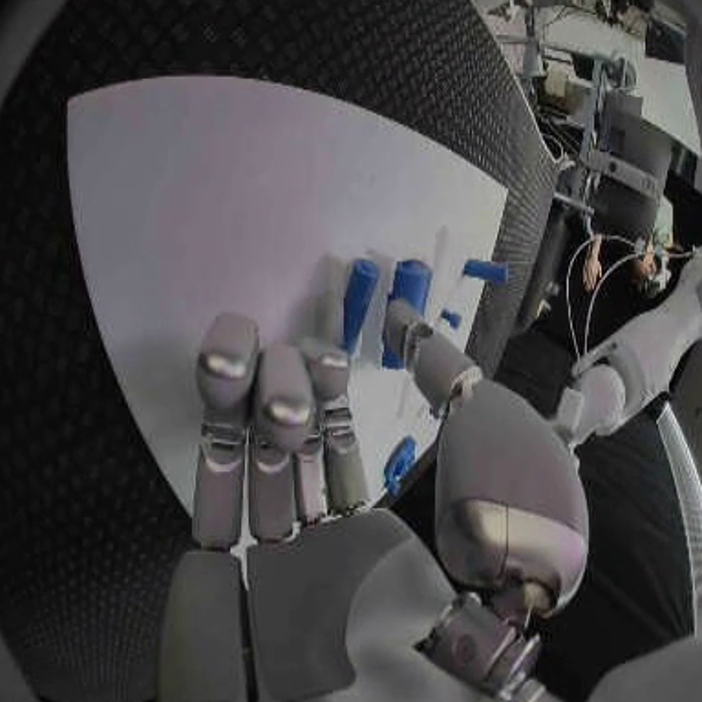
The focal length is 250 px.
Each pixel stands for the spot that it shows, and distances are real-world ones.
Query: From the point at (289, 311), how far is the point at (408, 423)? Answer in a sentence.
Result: The real-world distance between the point at (289, 311) and the point at (408, 423) is approximately 9 inches.
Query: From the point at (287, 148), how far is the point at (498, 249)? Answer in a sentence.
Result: The real-world distance between the point at (287, 148) and the point at (498, 249) is approximately 13 inches.
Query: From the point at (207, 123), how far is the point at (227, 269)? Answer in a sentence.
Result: The real-world distance between the point at (207, 123) and the point at (227, 269) is approximately 2 inches.
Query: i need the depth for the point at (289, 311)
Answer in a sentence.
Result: The point at (289, 311) is at a depth of 5 inches.
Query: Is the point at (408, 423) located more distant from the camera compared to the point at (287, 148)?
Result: Yes
